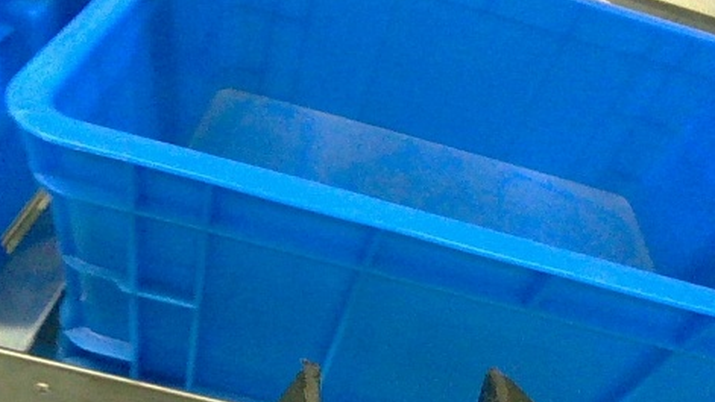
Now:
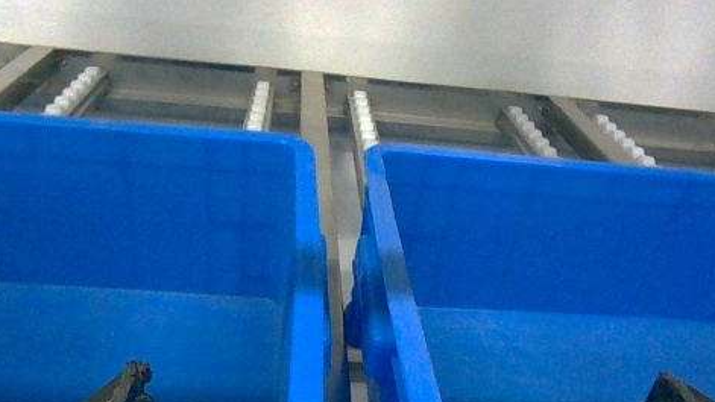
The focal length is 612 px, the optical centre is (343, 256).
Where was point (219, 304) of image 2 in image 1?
[564, 186]
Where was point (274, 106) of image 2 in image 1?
out of view
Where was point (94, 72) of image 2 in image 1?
out of view
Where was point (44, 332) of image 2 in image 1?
[422, 182]
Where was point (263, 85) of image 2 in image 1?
out of view
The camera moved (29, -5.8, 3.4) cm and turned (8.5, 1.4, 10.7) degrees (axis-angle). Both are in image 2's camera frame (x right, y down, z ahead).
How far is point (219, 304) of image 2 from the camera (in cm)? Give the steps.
Same point in image 1: (564, 186)
Lens distortion: small
Without the rotation = (564, 186) rotated by (-8.5, -1.4, -10.7) degrees = (537, 239)
Shift in x = 537 - 219 = 318 px
Pixels from centre = 537 - 343 = 194 px
Depth = (focal length * move right - pixels from centre * move ahead) / shift = (612 * 29 - 194 * 3.4) / 318 = (17748 - 659.6) / 318 = 17088.4 / 318 = 53.7 cm
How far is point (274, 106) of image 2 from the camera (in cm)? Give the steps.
Same point in image 1: out of view, so can't triangulate
Estimated depth: about 101.5 cm
